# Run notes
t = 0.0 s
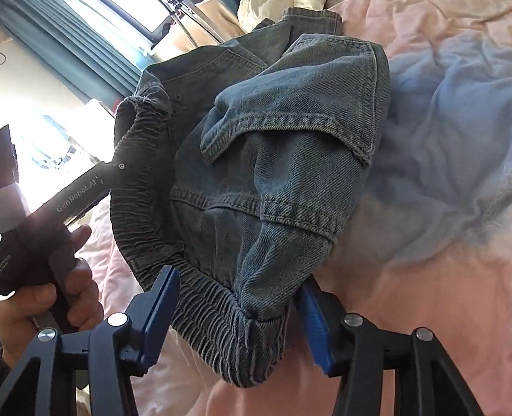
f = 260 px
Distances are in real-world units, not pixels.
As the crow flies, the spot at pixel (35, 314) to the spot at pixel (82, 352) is 12.3 centimeters.
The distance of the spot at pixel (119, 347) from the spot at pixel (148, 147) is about 18.1 centimeters.
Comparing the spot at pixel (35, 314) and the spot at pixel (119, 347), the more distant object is the spot at pixel (35, 314).
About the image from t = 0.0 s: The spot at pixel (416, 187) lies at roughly 15.8 centimeters from the camera.
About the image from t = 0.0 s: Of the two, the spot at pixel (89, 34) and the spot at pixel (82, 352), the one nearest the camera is the spot at pixel (82, 352).
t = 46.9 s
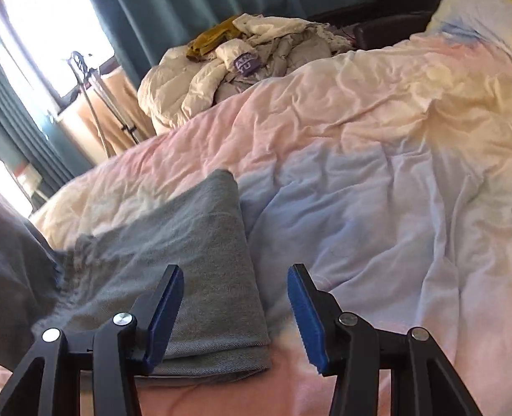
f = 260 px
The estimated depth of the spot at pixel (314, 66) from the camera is 49.9 centimeters.
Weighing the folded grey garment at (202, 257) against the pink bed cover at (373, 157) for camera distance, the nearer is the folded grey garment.
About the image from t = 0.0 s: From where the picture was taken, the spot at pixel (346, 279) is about 15.7 centimeters away.
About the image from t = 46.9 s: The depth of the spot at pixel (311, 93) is 43.1 centimeters.
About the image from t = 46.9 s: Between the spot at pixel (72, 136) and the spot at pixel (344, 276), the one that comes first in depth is the spot at pixel (344, 276).
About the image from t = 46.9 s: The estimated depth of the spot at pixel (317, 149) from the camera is 35.0 centimeters.
